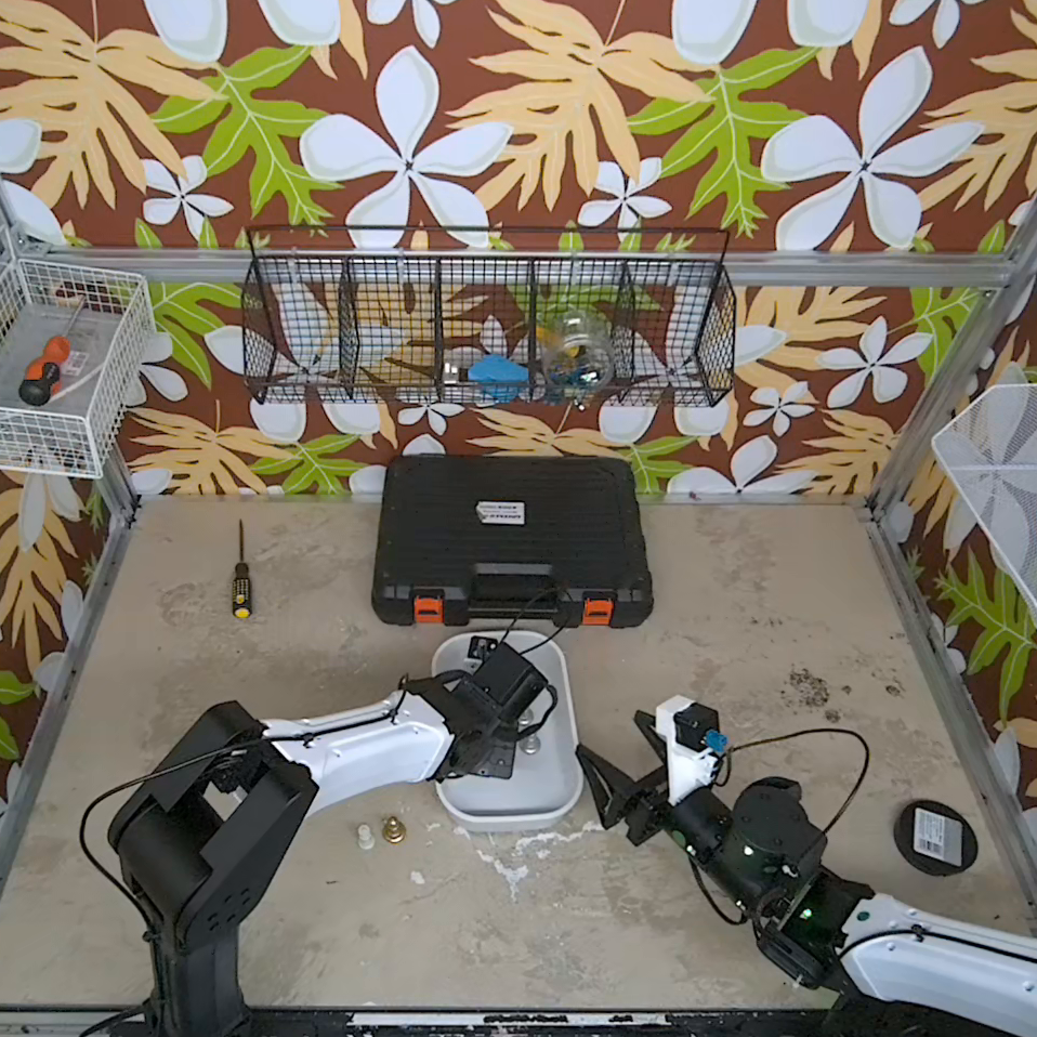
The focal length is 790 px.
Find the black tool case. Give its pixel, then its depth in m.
(475, 537), 1.103 m
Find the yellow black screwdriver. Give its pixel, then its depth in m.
(241, 578), 1.112 m
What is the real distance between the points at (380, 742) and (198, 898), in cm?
16.6
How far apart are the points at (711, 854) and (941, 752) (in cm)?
45.6
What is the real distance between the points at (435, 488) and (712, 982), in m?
0.730
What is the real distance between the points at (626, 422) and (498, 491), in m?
0.212
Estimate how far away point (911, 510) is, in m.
1.218
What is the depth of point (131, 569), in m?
1.159
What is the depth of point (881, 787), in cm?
94.4
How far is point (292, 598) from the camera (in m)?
1.118
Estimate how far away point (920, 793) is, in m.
0.936
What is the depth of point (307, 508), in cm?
123.6
